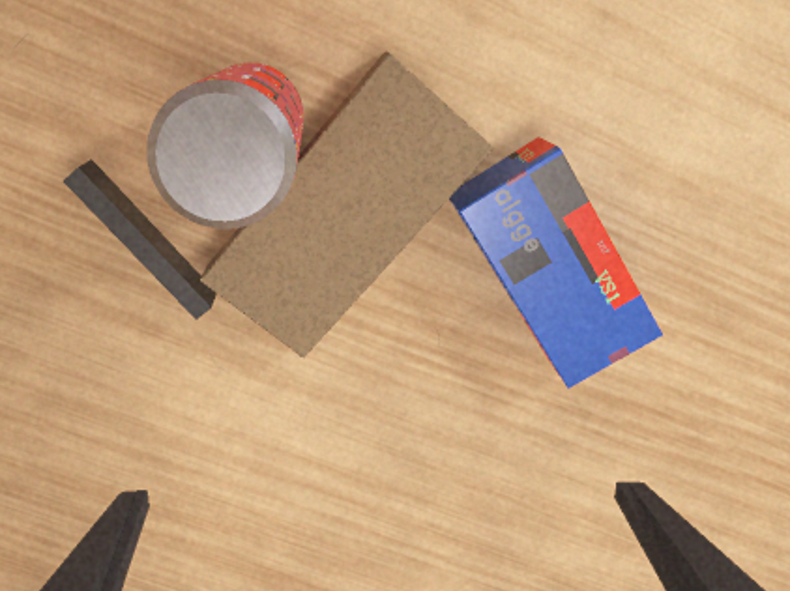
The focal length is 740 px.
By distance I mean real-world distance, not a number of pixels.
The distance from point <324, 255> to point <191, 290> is 0.07 m.
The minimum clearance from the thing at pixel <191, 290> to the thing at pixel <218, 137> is 0.05 m.
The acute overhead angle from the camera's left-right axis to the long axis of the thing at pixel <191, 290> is 52°.
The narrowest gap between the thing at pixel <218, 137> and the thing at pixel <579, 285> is 0.08 m.
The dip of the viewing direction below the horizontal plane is 69°.
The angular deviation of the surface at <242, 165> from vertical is 90°.
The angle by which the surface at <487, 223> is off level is 0°.
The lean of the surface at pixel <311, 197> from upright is 90°.
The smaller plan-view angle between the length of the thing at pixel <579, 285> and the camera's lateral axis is 58°.
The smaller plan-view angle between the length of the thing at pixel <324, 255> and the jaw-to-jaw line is 49°.
